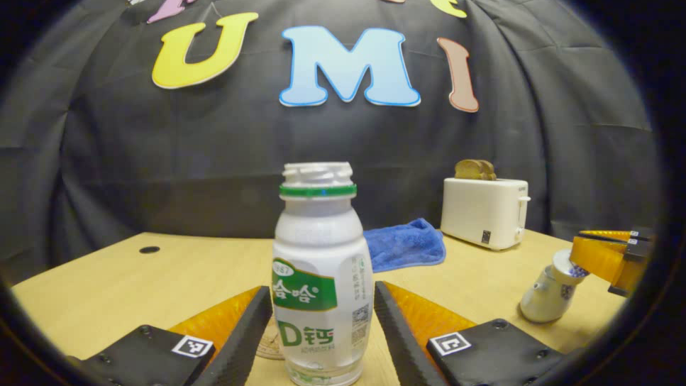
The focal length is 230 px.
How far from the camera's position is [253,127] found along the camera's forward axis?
1.577 ft

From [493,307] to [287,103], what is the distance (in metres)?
0.587

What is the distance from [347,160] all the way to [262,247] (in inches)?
11.68

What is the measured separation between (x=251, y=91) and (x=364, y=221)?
456mm

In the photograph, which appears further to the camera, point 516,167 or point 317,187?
point 516,167

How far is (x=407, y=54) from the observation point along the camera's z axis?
1.759ft

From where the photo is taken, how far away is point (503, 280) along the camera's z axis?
0.903 ft

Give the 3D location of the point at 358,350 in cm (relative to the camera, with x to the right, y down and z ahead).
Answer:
(1.2, 10.7, 10.6)

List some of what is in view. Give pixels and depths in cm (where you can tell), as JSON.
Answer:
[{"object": "teapot", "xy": [549, 292]}, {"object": "coaster", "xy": [271, 348], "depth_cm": 15.7}, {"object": "wooden table", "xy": [97, 290]}, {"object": "white toaster", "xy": [484, 211], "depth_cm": 44.1}, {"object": "blue cloth", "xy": [406, 245], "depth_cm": 41.1}, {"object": "water bottle", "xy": [321, 284]}]

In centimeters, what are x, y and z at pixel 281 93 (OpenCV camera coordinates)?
(-13.9, -26.7, 48.1)

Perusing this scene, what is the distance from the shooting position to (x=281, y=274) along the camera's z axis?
97mm

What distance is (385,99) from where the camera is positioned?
530 millimetres

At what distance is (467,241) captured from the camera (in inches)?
19.30

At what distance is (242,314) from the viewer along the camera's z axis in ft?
0.309

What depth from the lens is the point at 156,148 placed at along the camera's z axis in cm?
43.8

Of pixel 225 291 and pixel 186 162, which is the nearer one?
pixel 225 291

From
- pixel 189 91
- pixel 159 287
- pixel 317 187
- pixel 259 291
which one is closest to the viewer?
pixel 317 187

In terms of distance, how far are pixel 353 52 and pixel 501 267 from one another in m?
0.655
